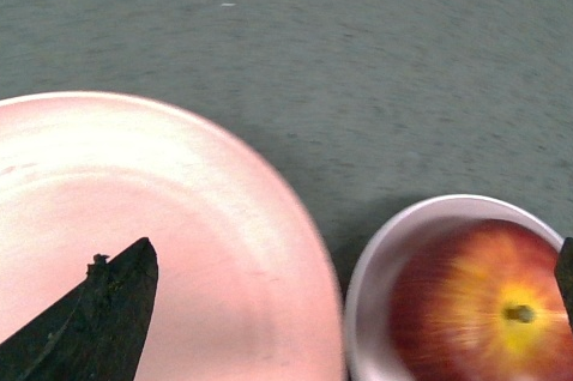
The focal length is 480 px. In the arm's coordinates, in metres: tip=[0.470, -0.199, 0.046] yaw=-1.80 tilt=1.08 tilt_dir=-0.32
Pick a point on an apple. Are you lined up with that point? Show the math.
Apple: at (483, 318)
Where the gripper would land if lowered straight down: (277, 361)
Gap right in the picture ≈ 0.067 m
Gap up in the picture ≈ 0.007 m
Picture right, in the arm's axes = (cos(yaw), sin(yaw)) = (cos(-1.80), sin(-1.80)) = (-0.227, -0.974)
Picture up, in the arm's axes = (-sin(yaw), cos(yaw)) = (0.974, -0.227)
Move = gap right * picture right + gap up * picture up = 0.067 * (-0.227, -0.974) + 0.007 * (0.974, -0.227) = (-0.008, -0.067) m
Target = tip + move = (0.470, -0.199) + (-0.008, -0.067) = (0.462, -0.266) m
Length of the move = sqrt((-0.008)^2 + (-0.067)^2) = 0.067 m
Lined up (within 0.02 m)? 0.067 >= 0.02, so no
